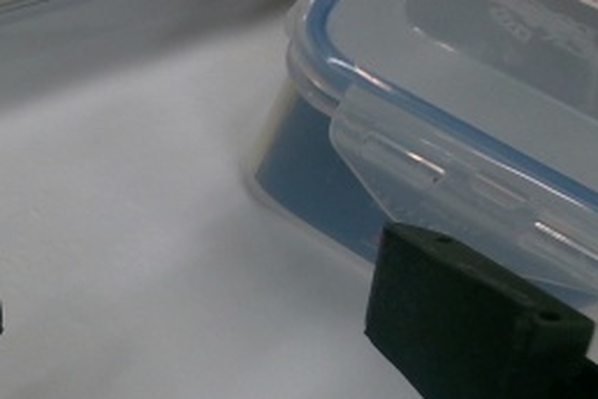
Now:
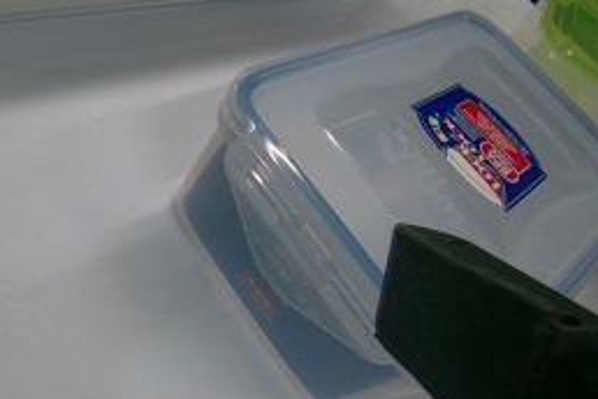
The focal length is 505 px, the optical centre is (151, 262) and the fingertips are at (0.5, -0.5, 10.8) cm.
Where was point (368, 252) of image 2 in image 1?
[579, 181]
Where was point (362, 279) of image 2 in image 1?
[588, 215]
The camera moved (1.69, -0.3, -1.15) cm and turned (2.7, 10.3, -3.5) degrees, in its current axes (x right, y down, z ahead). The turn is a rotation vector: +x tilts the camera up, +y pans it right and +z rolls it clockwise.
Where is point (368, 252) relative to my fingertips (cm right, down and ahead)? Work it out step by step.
Match in image 1: (579, 181)
Lens distortion: small
With the camera's turn undone = (579, 181) rotated by (-2.7, -10.3, 3.5) degrees = (444, 234)
Disparity in x = 444 - 368 = 76 px
Pixels from centre = 444 - 151 = 293 px
Depth = (focal length * move right - pixels from centre * move ahead) / disparity = (505 * 1.69 - 293 * (-1.15)) / 76 = (853.45 - (-336.95)) / 76 = 1190.4 / 76 = 15.7 cm
Right of the camera = (x - centre x) * depth / focal length = (368 - 151) * 15.7 / 505 = 6.7 cm
Down from the camera = (y - centre y) * depth / focal length = (252 - 262) * 15.7 / 505 = -0.3 cm
From the fingertips = (right, down, depth) - fingertips = (6.7, -0.3, 15.7) - (0.5, -0.5, 10.8) = (6.2, 0.2, 4.9) cm
Between the fingers? no
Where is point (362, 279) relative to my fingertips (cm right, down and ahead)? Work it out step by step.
Match in image 1: (588, 215)
Lens distortion: small
With the camera's turn undone = (588, 215) rotated by (-2.7, -10.3, 3.5) degrees = (450, 264)
Disparity in x = 450 - 362 = 88 px
Pixels from centre = 450 - 151 = 299 px
Depth = (focal length * move right - pixels from centre * move ahead) / disparity = (505 * 1.69 - 299 * (-1.15)) / 88 = (853.45 - (-343.85)) / 88 = 1197.3 / 88 = 13.6 cm
Right of the camera = (x - centre x) * depth / focal length = (362 - 151) * 13.6 / 505 = 5.7 cm
Down from the camera = (y - centre y) * depth / focal length = (279 - 262) * 13.6 / 505 = 0.5 cm
From the fingertips = (right, down, depth) - fingertips = (5.7, 0.5, 13.6) - (0.5, -0.5, 10.8) = (5.2, 1.0, 2.8) cm
Between the fingers? no
